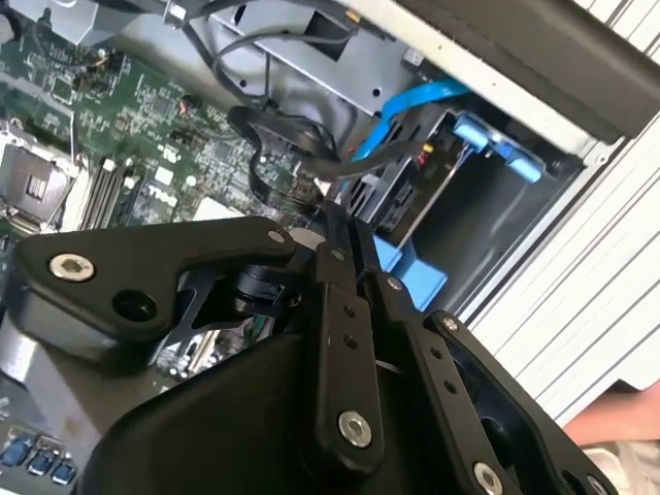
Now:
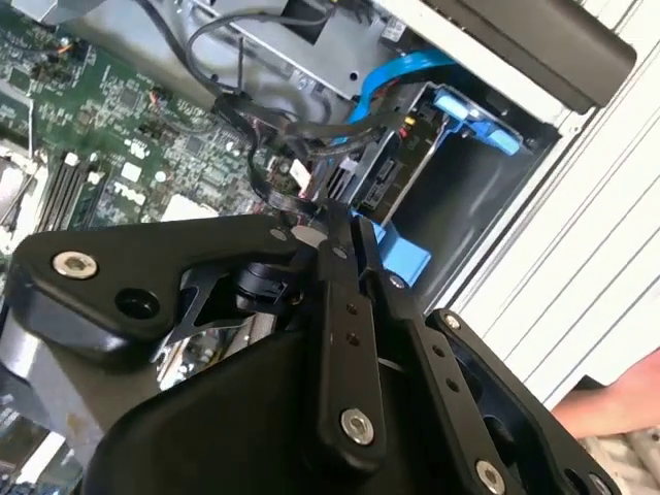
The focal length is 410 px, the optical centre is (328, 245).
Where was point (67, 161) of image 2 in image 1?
[105, 167]
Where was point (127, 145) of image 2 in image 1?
[160, 150]
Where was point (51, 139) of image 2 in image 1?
[91, 144]
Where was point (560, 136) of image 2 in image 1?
[585, 167]
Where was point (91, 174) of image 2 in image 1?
[127, 179]
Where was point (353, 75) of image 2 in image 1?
[376, 91]
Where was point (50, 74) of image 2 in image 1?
[89, 84]
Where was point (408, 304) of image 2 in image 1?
on the gripper
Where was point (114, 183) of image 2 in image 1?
[149, 186]
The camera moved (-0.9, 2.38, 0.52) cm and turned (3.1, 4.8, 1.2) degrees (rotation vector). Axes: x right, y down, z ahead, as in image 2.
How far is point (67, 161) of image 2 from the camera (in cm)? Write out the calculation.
In image 1: (105, 167)
Lens distortion: small
Without the rotation = (105, 167) rotated by (-3.1, -4.8, -1.2) degrees = (59, 192)
Parallax in y = 192 - 161 = 31 px
Pixels from centre = 192 - 245 = -53 px
Depth = (focal length * move down - pixels from centre * move ahead) / parallax = (410 * 2.38 - (-53) * 0.52) / 31 = (975.8 - (-27.56)) / 31 = 1003.36 / 31 = 32.4 cm
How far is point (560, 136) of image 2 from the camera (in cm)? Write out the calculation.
In image 1: (585, 167)
Lens distortion: small
Without the rotation = (585, 167) rotated by (-3.1, -4.8, -1.2) degrees = (536, 188)
Parallax in y = 188 - 136 = 52 px
Pixels from centre = 188 - 245 = -57 px
Depth = (focal length * move down - pixels from centre * move ahead) / parallax = (410 * 2.38 - (-57) * 0.52) / 52 = (975.8 - (-29.64)) / 52 = 1005.44 / 52 = 19.3 cm
